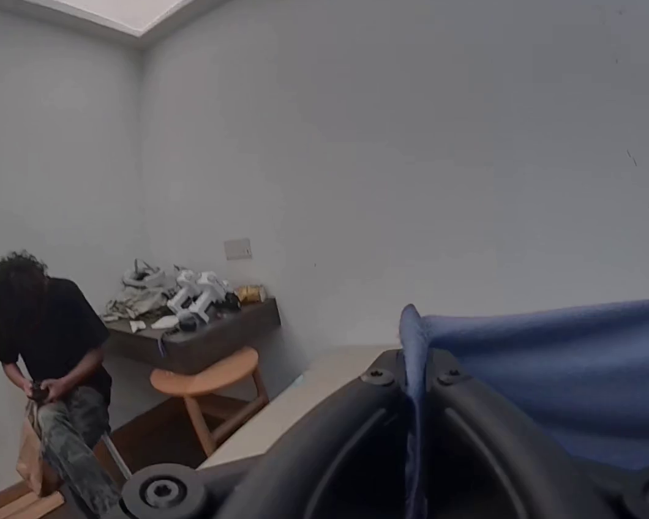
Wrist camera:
<question>Which one is closer up, point (629, 253) or point (335, 314)?</question>
<answer>point (629, 253)</answer>
<question>Point (335, 314) is how far from point (445, 51)? Roughly is fine.</question>
<answer>approximately 121 cm</answer>
<question>Is point (462, 198) more remote from the camera than point (343, 207)?</question>
<answer>no</answer>
<question>Which has the larger depth value, point (445, 51) or point (161, 305)?</question>
<answer>point (161, 305)</answer>
<question>Taking depth into account, what's the distance between point (343, 207) and point (161, 305)? Roughly is fine.</question>
<answer>approximately 100 cm</answer>
<question>If I drew a straight line from point (462, 198) to point (629, 253), how long would it be? Roughly is fine.</question>
<answer>approximately 70 cm</answer>
